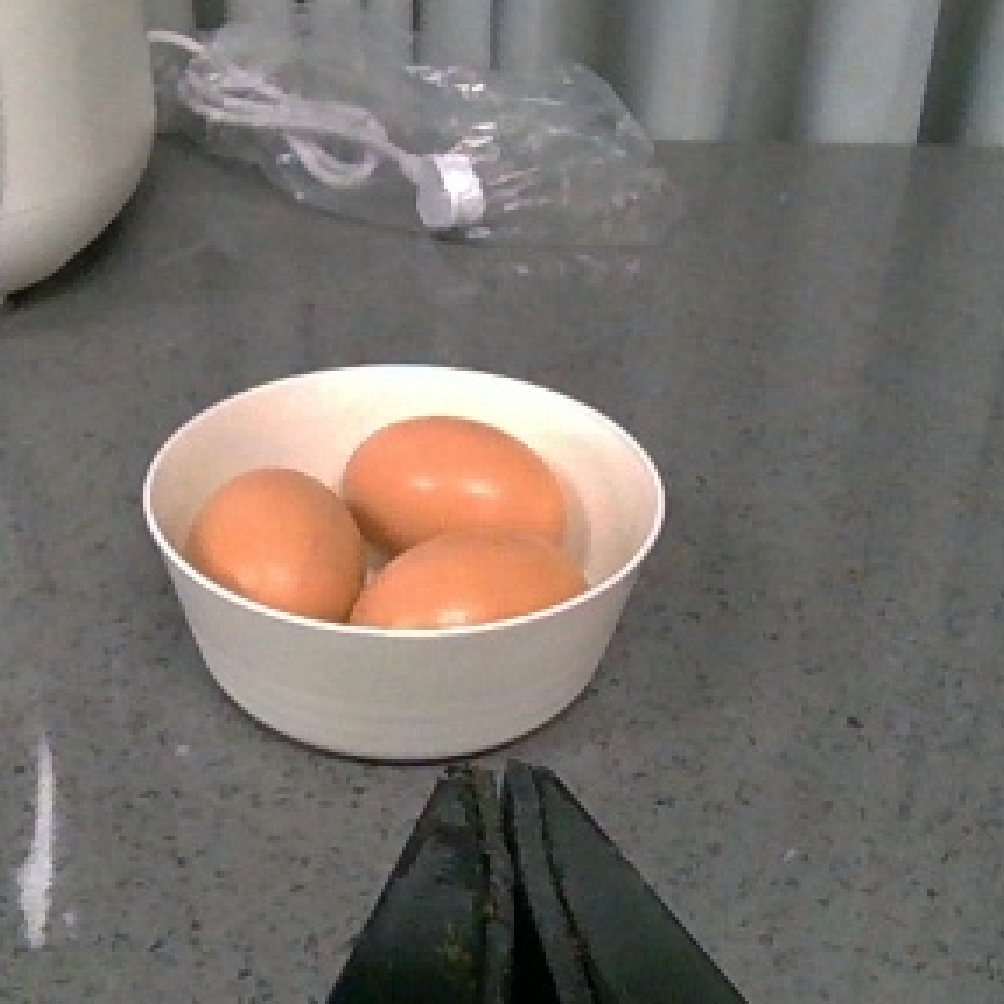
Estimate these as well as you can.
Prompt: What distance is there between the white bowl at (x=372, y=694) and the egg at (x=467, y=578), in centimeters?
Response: Roughly 3.1 centimeters.

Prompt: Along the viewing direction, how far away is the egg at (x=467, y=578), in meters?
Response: About 0.294 meters.

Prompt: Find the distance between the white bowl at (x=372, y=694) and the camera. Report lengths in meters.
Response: I'd estimate 0.286 meters.

